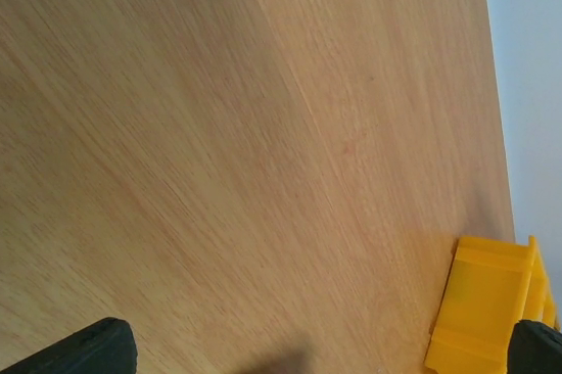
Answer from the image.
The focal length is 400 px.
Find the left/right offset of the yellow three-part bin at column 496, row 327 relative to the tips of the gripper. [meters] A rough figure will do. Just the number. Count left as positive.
-0.16
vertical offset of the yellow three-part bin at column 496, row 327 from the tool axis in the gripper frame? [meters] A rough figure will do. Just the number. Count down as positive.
0.20
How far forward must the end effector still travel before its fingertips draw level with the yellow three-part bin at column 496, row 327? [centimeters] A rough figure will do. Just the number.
22
